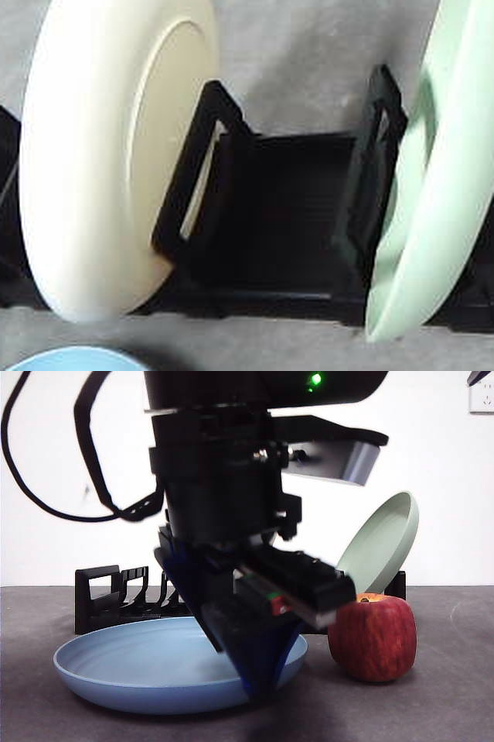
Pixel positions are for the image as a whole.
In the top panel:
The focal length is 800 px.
The pale green plate at (x=462, y=104) is at a depth of 24.8cm.
The image puts the plate rack at (x=284, y=220) at a depth of 46.4cm.
The camera sees the cream-white plate at (x=115, y=113) at a depth of 34.4cm.
The point at (x=323, y=186) sits 46.5cm from the camera.
